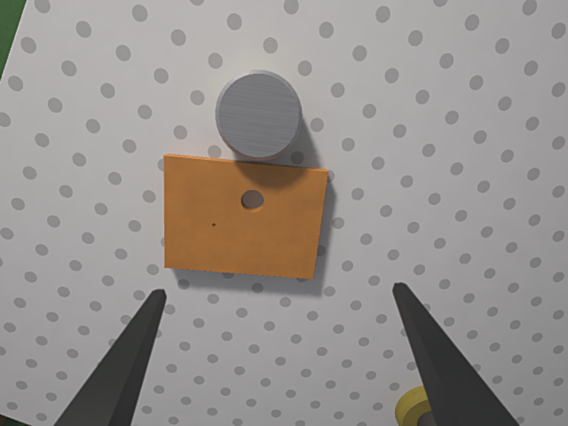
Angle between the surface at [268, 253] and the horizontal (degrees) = 0
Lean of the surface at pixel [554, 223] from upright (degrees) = 90
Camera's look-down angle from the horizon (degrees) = 74
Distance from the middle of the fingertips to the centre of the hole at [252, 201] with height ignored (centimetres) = 3
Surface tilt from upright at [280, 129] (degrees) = 90
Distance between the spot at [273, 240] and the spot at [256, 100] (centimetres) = 15
